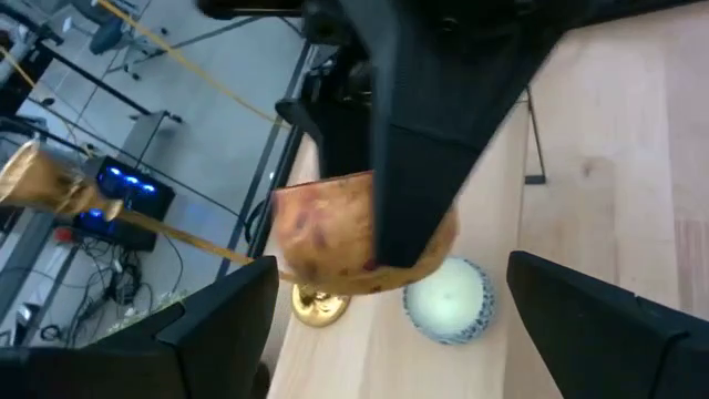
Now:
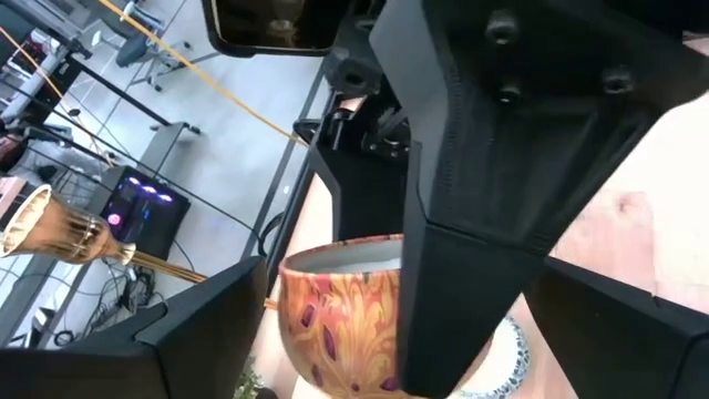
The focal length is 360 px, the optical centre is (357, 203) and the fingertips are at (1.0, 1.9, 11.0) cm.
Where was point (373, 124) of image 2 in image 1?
[346, 79]
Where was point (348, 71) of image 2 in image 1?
[320, 24]
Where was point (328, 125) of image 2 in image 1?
[307, 82]
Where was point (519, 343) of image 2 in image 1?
[484, 287]
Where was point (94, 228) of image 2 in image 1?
[81, 182]
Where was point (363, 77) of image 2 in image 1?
[333, 29]
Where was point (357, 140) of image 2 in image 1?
[333, 93]
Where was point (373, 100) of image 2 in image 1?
[344, 55]
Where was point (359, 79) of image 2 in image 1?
[329, 31]
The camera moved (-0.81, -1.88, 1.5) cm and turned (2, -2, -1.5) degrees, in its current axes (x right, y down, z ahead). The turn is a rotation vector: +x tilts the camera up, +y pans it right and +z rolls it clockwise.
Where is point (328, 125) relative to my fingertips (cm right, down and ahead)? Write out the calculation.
In image 1: (307, 82)
Lens distortion: small
With the camera's turn undone = (307, 82) rotated by (-2, 2, 1.5) degrees = (323, 95)
Shift in y = 95 − 125 = -30 px
Pixels from centre = 95 − 203 = -108 px
Depth = (focal length × move down − pixels from centre × move ahead) / shift = (360 × (-1.88) − (-108) × 1.5) / (-30) = (-676.8 − (-162)) / (-30) = -514.8 / (-30) = 17.2 cm
Right of the camera = (x − centre x) × depth / focal length = (328 − 357) × 17.2 / 360 = -1.4 cm
Down from the camera = (y − centre y) × depth / focal length = (125 − 203) × 17.2 / 360 = -3.7 cm
Offset = (right, down, depth) − fingertips = (-1.4, -3.7, 17.2) − (1.0, 1.9, 11.0) = (-2.4, -5.6, 6.2) cm
Is that point where the fingertips would close? no
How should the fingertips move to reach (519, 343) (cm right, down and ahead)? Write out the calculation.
In image 1: (484, 287)
Lens distortion: small
With the camera's turn undone = (484, 287) rotated by (-2, 2, 1.5) degrees = (497, 305)
Shift in y = 305 − 343 = -38 px
Pixels from centre = 305 − 203 = 102 px
Depth = (focal length × move down − pixels from centre × move ahead) / shift = (360 × (-1.88) − 102 × 1.5) / (-38) = (-676.8 − 153) / (-38) = -829.8 / (-38) = 21.8 cm
Right of the camera ≈ 9.9 cm
Down from the camera ≈ 8.6 cm
Offset = (right, down, depth) − fingertips = (9.9, 8.6, 21.8) − (1.0, 1.9, 11.0) = (8.9, 6.7, 10.8) cm
Is that point where the fingertips would close? no
